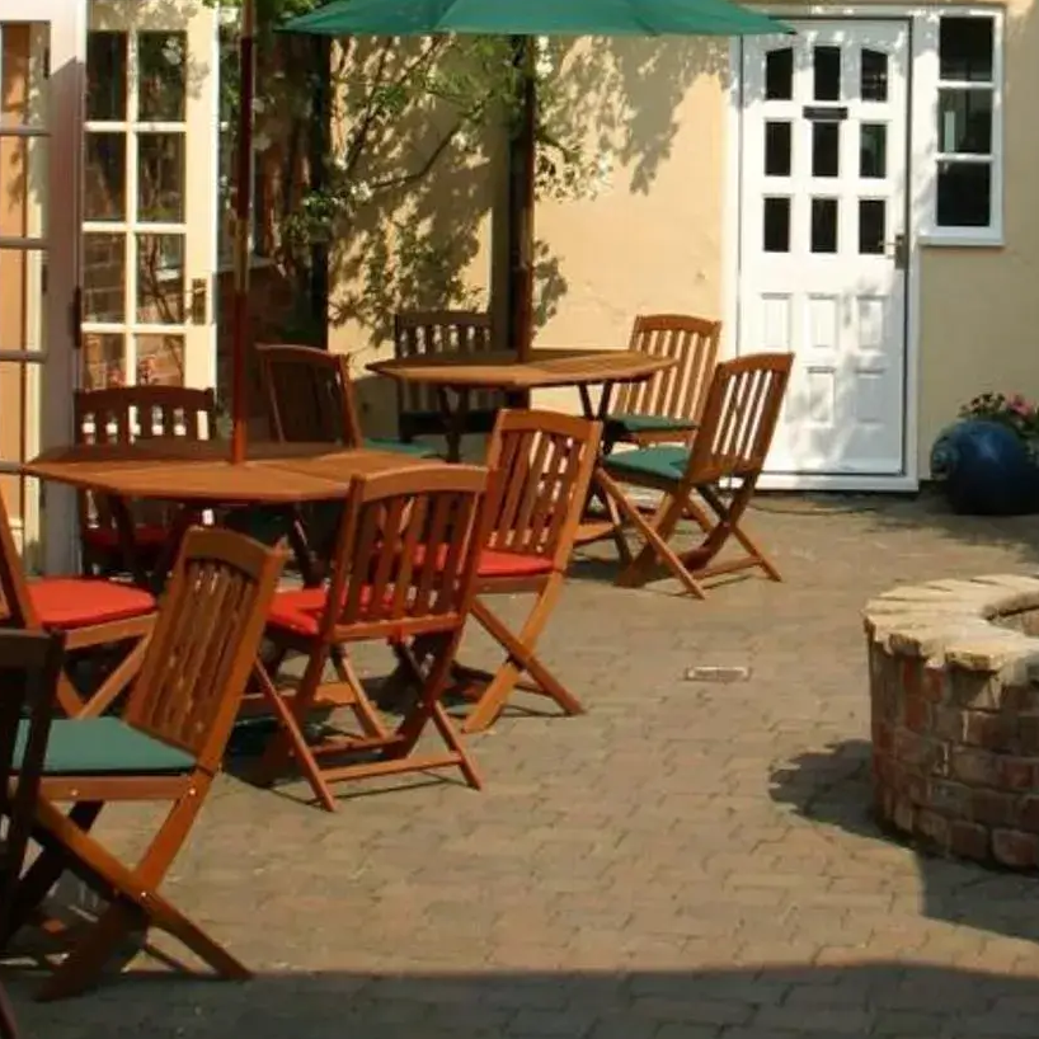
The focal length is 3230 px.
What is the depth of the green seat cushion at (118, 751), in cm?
666.4
